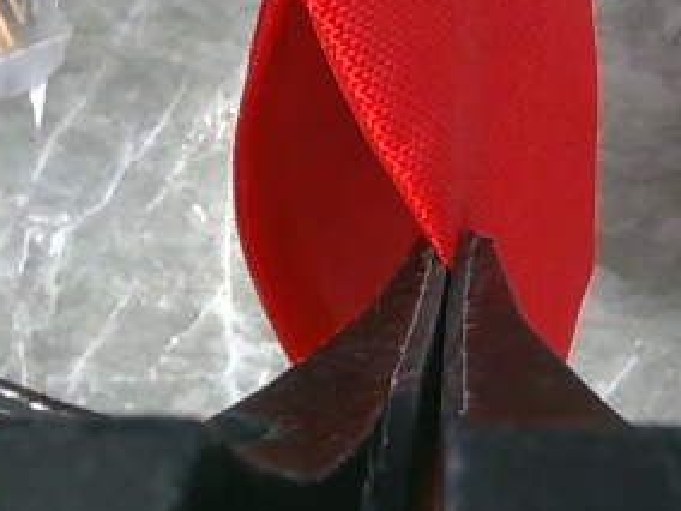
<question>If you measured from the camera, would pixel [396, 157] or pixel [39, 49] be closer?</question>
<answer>Pixel [396, 157].</answer>
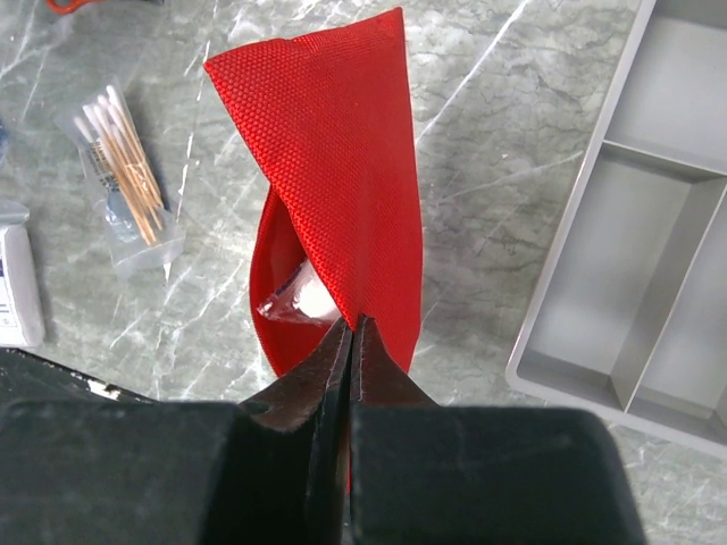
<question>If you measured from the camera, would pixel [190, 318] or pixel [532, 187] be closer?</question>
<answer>Pixel [532, 187].</answer>
